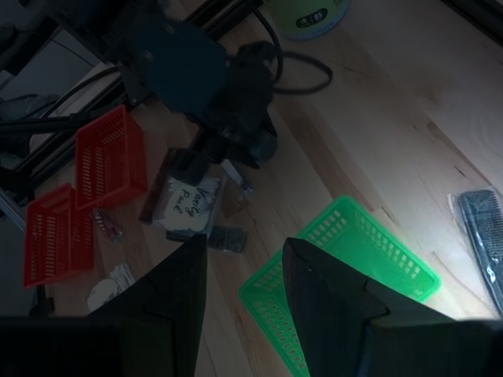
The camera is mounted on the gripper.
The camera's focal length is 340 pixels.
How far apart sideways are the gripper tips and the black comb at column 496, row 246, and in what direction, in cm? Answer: right: 24.6 cm
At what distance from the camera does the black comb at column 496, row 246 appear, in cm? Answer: 30.5 cm
